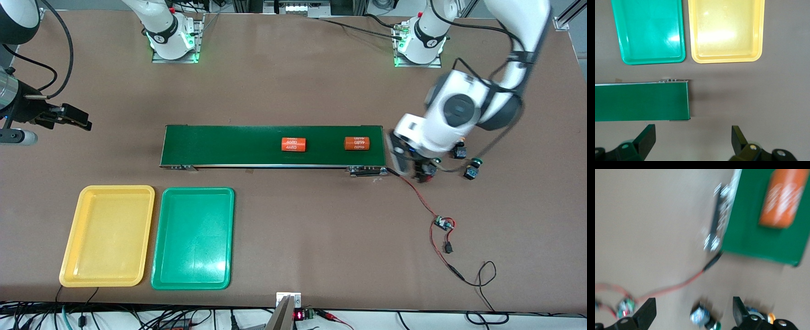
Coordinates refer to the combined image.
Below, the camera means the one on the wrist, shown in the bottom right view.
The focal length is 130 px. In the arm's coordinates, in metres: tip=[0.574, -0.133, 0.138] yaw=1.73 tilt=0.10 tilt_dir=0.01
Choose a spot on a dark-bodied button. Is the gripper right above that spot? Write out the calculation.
Dark-bodied button: at (701, 318)
Going straight down, the gripper lands at: (700, 265)
Error right in the image ≈ 0.002 m
Error up in the image ≈ -0.121 m
Image right, in the arm's axes = (cos(yaw), sin(yaw)) = (cos(1.73), sin(1.73)) = (-0.159, 0.987)
Image up, in the arm's axes = (-sin(yaw), cos(yaw)) = (-0.987, -0.159)
Move = error right × image right + error up × image up = 0.002 × (-0.159, 0.987) + (-0.121) × (-0.987, -0.159) = (0.119, 0.021) m
New position = tip + move = (0.574, -0.133) + (0.119, 0.021) = (0.693, -0.112) m
Length of the move = √(0.119² + 0.021²) = 0.121 m
Lined up (within 0.02 m)? 0.121 ≥ 0.02, so no
